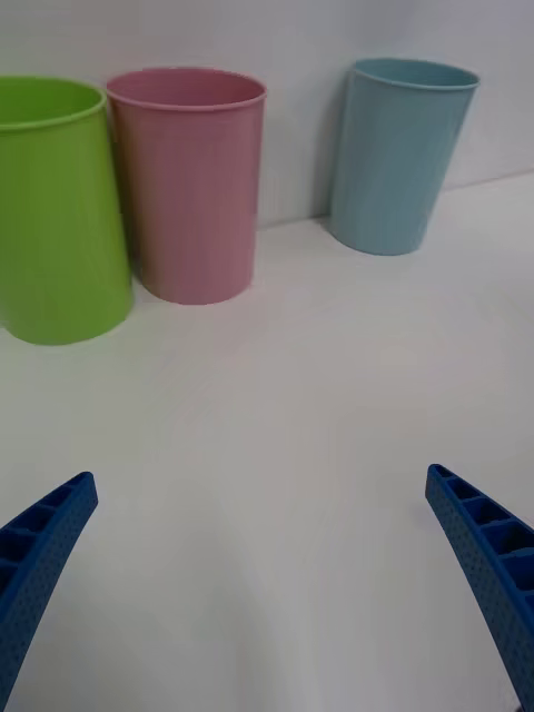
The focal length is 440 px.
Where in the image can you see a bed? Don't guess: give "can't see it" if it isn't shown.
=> can't see it
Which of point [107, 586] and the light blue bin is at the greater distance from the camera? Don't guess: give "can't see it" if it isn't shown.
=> The light blue bin is further away.
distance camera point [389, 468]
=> It's roughly 373 millimetres from the lens.
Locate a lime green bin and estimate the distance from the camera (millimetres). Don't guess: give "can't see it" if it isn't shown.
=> [55, 211], 383 millimetres
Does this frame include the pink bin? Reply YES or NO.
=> YES.
